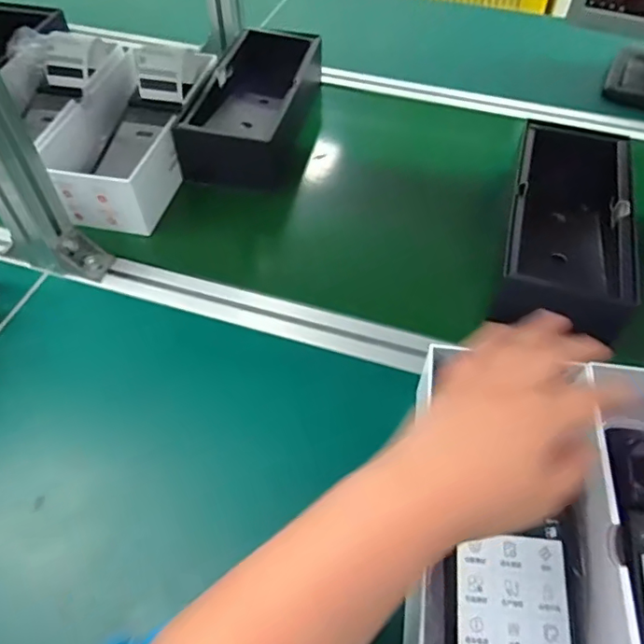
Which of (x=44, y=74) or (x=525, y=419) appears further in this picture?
(x=44, y=74)

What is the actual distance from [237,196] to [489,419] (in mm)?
464

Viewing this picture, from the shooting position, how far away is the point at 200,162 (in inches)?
24.19

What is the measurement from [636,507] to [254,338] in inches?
13.09

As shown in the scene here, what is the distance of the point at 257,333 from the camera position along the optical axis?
51.1 cm

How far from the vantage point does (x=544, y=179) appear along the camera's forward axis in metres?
0.607

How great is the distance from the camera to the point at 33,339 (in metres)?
0.501

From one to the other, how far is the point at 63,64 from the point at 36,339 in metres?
0.376

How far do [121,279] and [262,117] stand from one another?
0.930ft

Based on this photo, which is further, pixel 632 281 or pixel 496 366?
pixel 632 281

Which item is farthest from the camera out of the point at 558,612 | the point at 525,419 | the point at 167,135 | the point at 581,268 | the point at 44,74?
the point at 44,74

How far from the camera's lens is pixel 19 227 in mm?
501

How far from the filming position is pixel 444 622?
1.107 feet

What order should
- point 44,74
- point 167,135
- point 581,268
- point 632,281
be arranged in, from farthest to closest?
1. point 44,74
2. point 167,135
3. point 581,268
4. point 632,281

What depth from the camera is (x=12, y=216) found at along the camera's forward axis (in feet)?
1.609

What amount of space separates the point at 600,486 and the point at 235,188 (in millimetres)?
490

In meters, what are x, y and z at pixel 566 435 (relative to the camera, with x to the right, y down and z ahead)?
(0.129, 0.060, 0.283)

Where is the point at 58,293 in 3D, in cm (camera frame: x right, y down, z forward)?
(-25.9, -2.8, 52.6)

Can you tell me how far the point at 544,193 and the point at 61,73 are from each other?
60.4cm

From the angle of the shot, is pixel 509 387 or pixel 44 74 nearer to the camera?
pixel 509 387

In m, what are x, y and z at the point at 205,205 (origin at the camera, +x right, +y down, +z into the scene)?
(-0.144, -0.144, 0.663)

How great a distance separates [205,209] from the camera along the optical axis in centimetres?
66.8

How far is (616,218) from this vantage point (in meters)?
0.533
